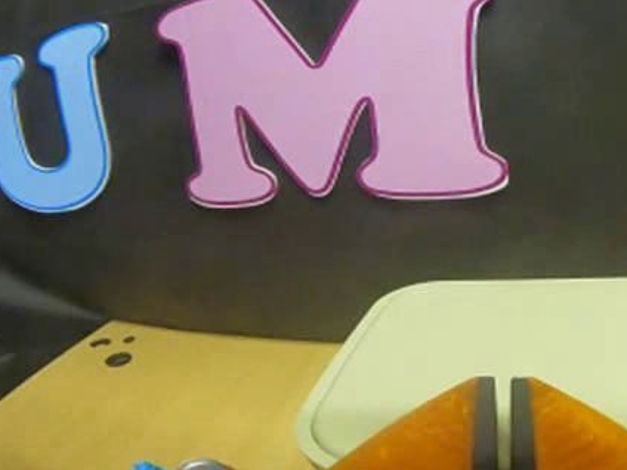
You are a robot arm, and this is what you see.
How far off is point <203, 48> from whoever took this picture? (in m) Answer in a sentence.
The distance between the lens and point <203, 48> is 0.467 m.
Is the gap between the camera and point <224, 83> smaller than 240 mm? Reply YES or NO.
NO
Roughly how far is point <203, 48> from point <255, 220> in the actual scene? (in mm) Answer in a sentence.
The Euclidean distance from point <203, 48> to point <255, 220> measures 237 mm.
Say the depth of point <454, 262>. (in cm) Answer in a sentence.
The camera sees point <454, 262> at a depth of 52.2 cm.
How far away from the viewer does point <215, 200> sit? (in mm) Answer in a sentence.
The camera sees point <215, 200> at a depth of 571 mm.
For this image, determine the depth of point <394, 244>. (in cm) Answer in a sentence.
Seen from the camera, point <394, 244> lies at a depth of 53.4 cm.
